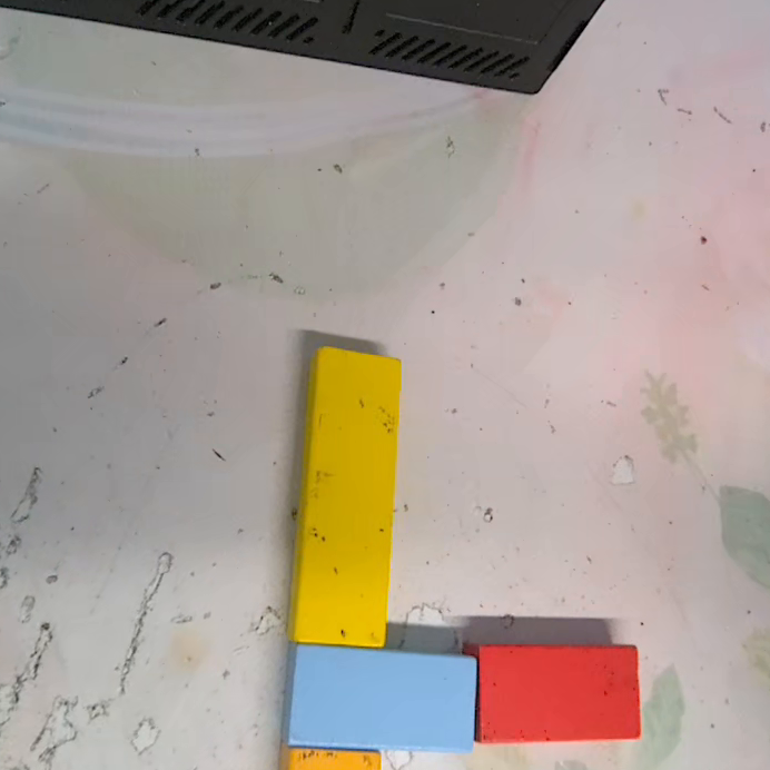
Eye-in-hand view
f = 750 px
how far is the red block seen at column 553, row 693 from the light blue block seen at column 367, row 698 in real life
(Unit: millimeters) 63 mm
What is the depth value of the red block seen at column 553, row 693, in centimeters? 24.9 cm
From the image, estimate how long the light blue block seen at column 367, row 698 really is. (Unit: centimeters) 5.9 cm
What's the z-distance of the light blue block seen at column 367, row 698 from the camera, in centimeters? 23.2 cm
